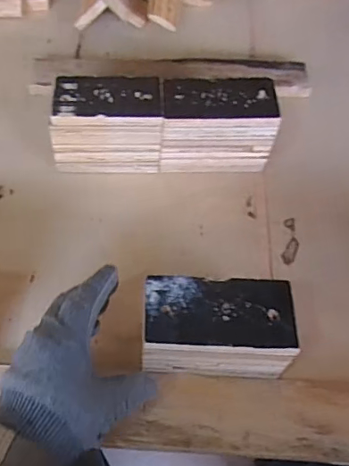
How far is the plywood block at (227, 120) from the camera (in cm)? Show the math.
Opposite edges: (162, 126), (280, 126)
Actual size ≈ 12.8 cm
Size in pixels = 280 − 162 = 118 px
Focal length ≈ 500 px
Distance from the camera = focal length × actual size ÷ size in pixels = 500 × 12.8 ÷ 118 = 54.2 cm
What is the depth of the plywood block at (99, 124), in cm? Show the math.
Opposite edges: (49, 124), (162, 124)
Actual size ≈ 12.4 cm
Size in pixels = 162 − 49 = 113 px
Distance from the camera = focal length × actual size ÷ size in pixels = 500 × 12.4 ÷ 113 = 54.9 cm
